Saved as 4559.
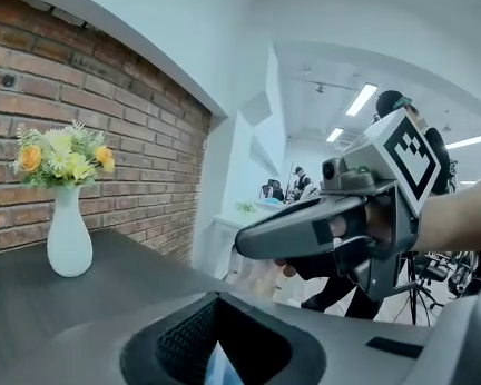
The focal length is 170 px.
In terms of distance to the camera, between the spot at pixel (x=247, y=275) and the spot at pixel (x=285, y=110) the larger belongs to the spot at pixel (x=285, y=110).
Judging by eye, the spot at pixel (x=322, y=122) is 414cm from the camera.
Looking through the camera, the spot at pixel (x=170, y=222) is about 92cm away.
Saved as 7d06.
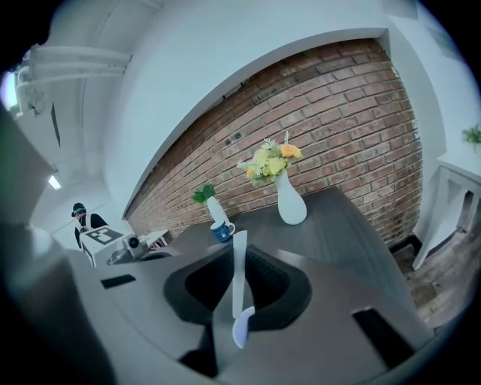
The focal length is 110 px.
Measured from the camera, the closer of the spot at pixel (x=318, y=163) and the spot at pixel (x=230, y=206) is the spot at pixel (x=318, y=163).
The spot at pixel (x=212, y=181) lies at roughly 77cm from the camera.
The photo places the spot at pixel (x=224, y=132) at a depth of 61cm.
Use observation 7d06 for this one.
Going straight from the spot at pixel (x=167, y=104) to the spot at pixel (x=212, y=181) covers 58cm.
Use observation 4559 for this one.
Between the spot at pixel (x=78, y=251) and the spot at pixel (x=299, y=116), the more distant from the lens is the spot at pixel (x=299, y=116).
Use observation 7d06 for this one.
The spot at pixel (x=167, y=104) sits 53cm from the camera.
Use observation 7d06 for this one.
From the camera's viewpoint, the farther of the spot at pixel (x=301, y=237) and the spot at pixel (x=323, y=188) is the spot at pixel (x=323, y=188).
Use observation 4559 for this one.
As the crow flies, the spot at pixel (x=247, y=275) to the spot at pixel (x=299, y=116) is 398cm.
